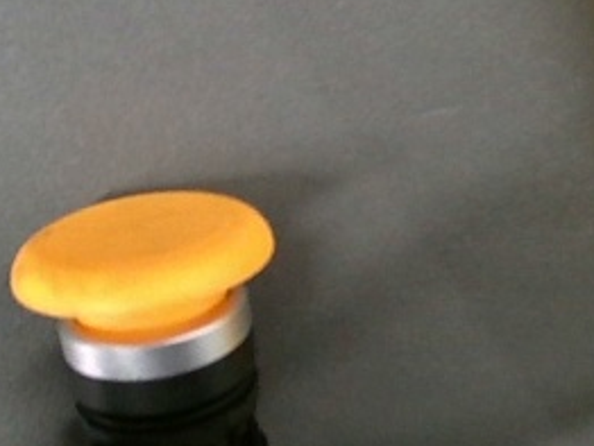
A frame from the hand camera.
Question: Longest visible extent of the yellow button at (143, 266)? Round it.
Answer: about 4 cm

